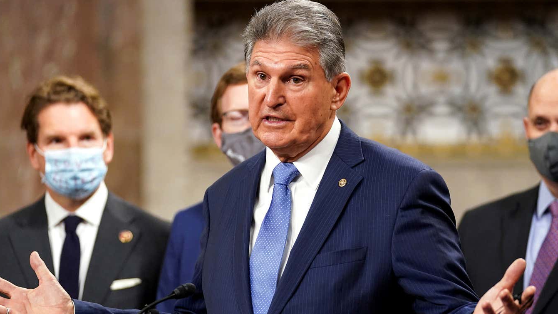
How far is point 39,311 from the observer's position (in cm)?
488

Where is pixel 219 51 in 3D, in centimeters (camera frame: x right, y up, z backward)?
(-50, 88, -1425)

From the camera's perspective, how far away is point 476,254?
7874mm

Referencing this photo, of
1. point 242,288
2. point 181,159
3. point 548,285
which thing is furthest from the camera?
point 181,159

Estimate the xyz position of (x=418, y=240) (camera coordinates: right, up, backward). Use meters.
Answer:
(0.38, -0.23, -4.64)

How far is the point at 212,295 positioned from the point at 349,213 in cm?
51

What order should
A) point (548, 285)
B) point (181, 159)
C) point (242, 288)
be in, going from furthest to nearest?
point (181, 159), point (548, 285), point (242, 288)

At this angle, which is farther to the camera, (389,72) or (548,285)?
(389,72)

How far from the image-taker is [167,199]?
13231 mm

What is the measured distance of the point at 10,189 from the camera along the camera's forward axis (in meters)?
11.5

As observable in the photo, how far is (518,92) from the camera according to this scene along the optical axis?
1412cm

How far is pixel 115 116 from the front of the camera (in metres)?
12.8

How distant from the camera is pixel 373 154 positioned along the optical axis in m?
5.06

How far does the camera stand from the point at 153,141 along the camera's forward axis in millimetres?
13381

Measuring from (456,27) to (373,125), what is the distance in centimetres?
110

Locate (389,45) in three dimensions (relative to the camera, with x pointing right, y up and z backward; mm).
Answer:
(930, 941, -14316)

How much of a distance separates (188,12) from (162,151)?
1170mm

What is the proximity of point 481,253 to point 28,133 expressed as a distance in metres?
2.14

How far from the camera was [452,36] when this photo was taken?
14.3m

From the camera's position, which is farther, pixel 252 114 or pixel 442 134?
pixel 442 134

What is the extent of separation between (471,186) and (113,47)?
3.15m

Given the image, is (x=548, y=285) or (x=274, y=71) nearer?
(x=274, y=71)

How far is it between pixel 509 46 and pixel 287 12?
9464 mm
